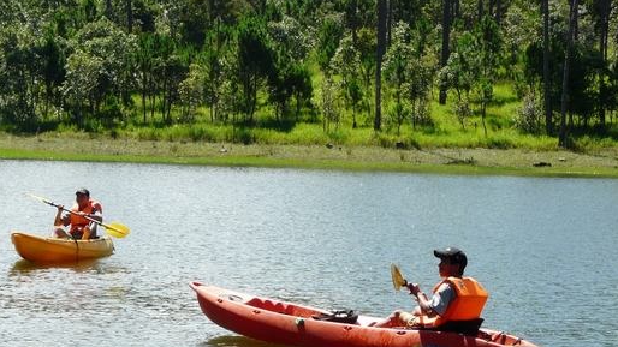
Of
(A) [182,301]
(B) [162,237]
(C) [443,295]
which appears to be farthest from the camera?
(B) [162,237]

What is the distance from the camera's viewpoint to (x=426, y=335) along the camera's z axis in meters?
25.3

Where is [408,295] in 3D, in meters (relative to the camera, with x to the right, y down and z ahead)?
(2.59, 3.20, 34.03)

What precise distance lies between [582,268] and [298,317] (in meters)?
16.6

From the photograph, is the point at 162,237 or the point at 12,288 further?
the point at 162,237

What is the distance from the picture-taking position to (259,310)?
26.9m

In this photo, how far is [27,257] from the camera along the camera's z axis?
37250 millimetres

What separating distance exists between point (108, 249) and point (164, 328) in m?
11.6

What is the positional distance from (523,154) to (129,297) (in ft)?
165

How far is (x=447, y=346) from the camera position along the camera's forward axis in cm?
2505

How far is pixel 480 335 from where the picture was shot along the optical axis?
25387mm

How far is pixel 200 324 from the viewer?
28865 mm

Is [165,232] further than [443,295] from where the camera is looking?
Yes

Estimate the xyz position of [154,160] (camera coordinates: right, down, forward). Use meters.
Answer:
(-9.14, -0.78, 76.77)

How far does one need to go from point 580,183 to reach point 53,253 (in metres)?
39.9

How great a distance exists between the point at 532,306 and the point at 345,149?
47.1 metres

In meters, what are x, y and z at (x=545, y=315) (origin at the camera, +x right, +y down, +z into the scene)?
(5.72, 3.44, 31.64)

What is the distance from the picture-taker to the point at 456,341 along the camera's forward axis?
25.0m

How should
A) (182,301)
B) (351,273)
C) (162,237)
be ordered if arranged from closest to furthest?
(182,301) < (351,273) < (162,237)

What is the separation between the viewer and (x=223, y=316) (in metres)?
27.3

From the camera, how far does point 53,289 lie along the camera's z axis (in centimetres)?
3325

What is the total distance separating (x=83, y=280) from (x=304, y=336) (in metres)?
11.0

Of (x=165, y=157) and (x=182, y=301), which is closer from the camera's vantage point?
(x=182, y=301)
